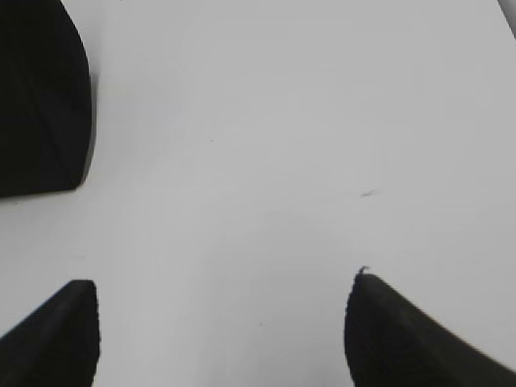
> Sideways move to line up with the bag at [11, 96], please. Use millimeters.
Just about 143 millimeters to the left.
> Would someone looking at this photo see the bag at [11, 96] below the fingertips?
No.
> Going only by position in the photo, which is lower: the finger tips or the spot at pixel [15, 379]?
In the photo, the spot at pixel [15, 379] appears lower than the finger tips.
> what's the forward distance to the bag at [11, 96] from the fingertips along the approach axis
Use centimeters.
The bag at [11, 96]: 24.4 centimeters.
